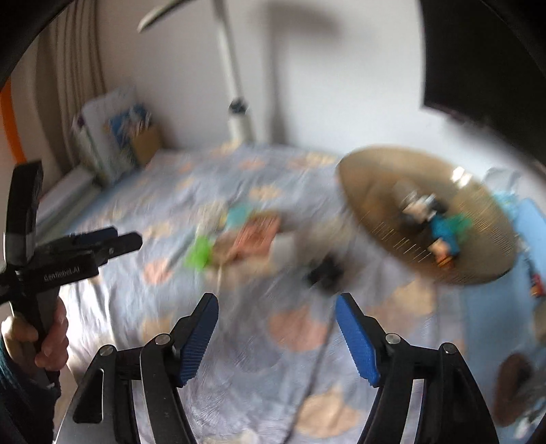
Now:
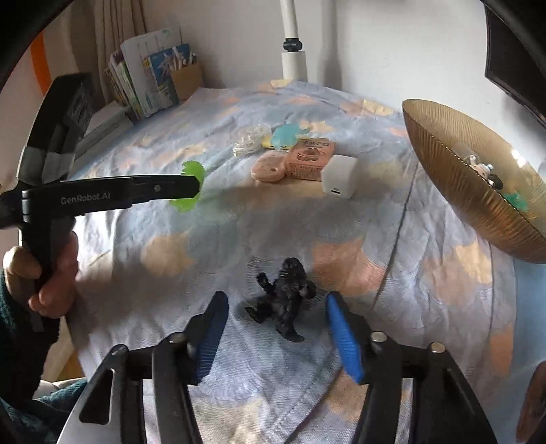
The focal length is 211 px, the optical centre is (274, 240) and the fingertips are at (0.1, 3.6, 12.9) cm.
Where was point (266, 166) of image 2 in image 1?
[224, 247]
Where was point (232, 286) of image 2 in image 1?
[215, 356]
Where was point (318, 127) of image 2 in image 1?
[268, 192]
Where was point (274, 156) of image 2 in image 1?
[230, 236]
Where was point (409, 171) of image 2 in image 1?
[349, 228]
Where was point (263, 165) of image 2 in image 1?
[222, 247]
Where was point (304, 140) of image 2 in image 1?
[254, 218]
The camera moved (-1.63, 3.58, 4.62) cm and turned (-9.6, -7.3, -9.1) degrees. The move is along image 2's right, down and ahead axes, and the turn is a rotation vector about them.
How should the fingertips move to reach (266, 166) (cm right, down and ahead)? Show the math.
In image 1: (224, 247)
Lens distortion: too large to triangulate
Depth: about 19.8 cm
Right of the camera: about -0.8 cm
Down from the camera: about -7.3 cm
From the fingertips = (right, down, depth) - fingertips = (-0.8, -7.3, 19.8) - (0.1, 3.6, 12.9) = (-0.9, -10.9, 6.9) cm
Is that point where the fingertips would close? no
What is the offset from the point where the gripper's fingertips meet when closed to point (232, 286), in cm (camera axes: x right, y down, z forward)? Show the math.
In image 1: (215, 356)
Lens distortion: too large to triangulate
Depth: about 13.5 cm
Right of the camera = (x - centre x) * depth / focal length = (232 - 274) * 13.5 / 211 = -2.7 cm
Down from the camera = (y - centre y) * depth / focal length = (286 - 240) * 13.5 / 211 = 2.9 cm
From the fingertips = (right, down, depth) - fingertips = (-2.7, 2.9, 13.5) - (0.1, 3.6, 12.9) = (-2.8, -0.7, 0.6) cm
Is that point where the fingertips would close? maybe
